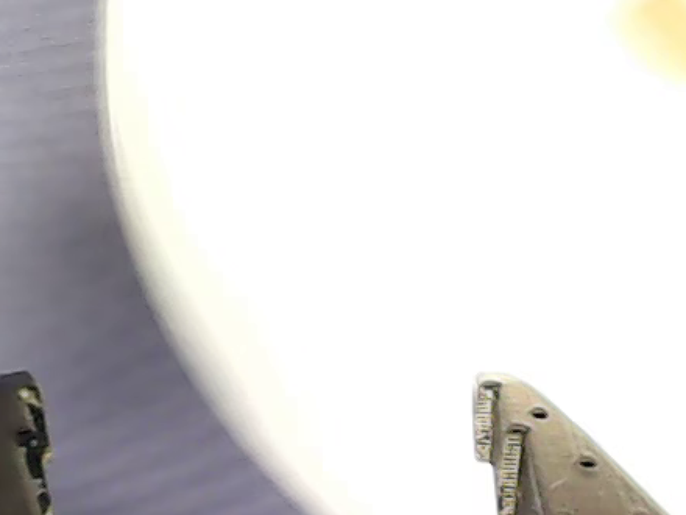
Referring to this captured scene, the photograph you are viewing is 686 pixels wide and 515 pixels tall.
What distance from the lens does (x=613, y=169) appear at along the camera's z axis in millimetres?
181

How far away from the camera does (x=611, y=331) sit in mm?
187

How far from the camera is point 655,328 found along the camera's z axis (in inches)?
7.28

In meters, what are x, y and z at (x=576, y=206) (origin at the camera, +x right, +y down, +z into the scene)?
(0.051, -0.011, 0.184)

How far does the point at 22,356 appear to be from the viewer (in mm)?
203

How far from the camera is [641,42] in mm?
174

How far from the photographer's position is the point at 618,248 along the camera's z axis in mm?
184

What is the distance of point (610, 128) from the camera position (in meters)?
0.18

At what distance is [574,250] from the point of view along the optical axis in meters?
0.19

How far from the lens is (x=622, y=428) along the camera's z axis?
7.47 inches
